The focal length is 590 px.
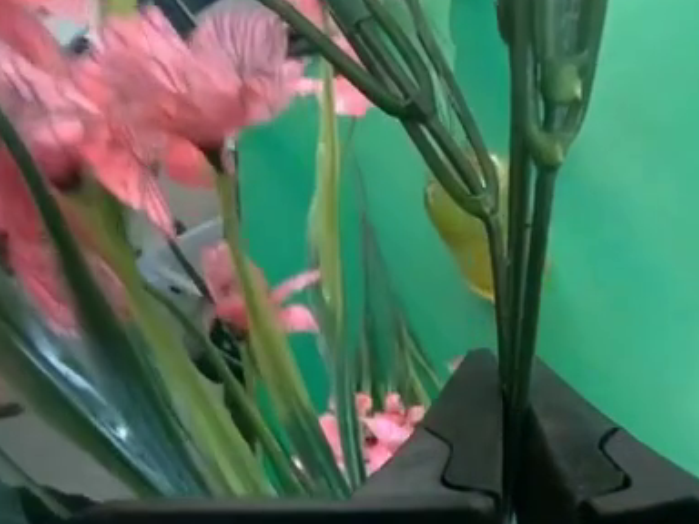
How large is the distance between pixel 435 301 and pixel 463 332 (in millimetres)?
40

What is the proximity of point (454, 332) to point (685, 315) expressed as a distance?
0.160m

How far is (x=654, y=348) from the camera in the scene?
34.1 centimetres

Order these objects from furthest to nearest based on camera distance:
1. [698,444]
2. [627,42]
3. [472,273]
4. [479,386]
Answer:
[627,42] → [472,273] → [698,444] → [479,386]

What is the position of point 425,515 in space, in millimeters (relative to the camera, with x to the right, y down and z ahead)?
(5, 15, 34)

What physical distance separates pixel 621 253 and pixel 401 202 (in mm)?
213

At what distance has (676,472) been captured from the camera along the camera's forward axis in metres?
0.058

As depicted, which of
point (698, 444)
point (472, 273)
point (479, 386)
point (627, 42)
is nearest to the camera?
point (479, 386)

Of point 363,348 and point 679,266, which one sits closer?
point 679,266

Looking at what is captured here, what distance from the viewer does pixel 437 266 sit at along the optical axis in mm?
474

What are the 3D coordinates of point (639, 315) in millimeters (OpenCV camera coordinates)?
(191, 35, 359)

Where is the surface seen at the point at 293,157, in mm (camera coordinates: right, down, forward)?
(-58, -116, 675)

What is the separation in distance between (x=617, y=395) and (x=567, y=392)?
11.55 inches

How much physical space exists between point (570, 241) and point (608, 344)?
96 mm

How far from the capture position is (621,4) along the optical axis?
0.565 meters

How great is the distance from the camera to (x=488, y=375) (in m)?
0.089

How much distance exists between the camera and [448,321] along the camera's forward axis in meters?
0.436

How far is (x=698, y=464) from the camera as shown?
0.947 feet

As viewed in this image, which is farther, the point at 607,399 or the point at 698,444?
the point at 607,399

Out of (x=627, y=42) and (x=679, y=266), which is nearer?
(x=679, y=266)

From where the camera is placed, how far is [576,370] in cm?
35.9

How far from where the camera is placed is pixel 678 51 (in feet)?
1.598

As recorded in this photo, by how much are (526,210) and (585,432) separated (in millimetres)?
34
